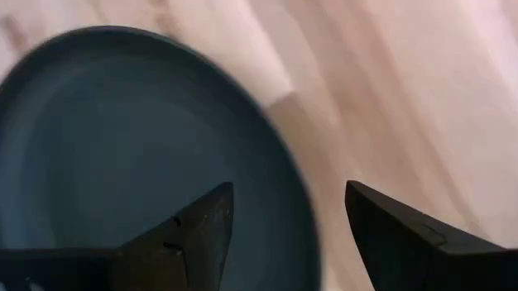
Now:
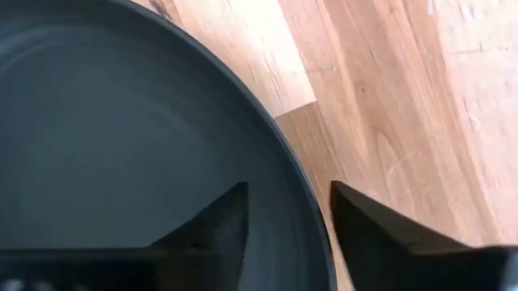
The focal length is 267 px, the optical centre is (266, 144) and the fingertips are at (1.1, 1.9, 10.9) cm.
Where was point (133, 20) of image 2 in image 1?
[150, 45]
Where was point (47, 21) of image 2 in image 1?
[86, 58]
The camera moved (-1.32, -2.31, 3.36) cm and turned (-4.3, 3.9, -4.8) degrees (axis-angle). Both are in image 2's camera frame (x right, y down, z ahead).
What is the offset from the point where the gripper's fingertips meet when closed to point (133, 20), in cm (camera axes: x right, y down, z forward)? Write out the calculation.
Match in image 1: (150, 45)
Lens distortion: small, but there's too little parallax to triangulate reliably
Depth: about 13.2 cm
Right of the camera = (x - centre x) * depth / focal length = (133 - 266) * 13.2 / 267 = -6.6 cm
Down from the camera = (y - centre y) * depth / focal length = (20 - 144) * 13.2 / 267 = -6.1 cm
Offset = (right, down, depth) - fingertips = (-6.6, -6.1, 13.2) - (1.1, 1.9, 10.9) = (-7.7, -8.0, 2.3) cm
Between the fingers? no
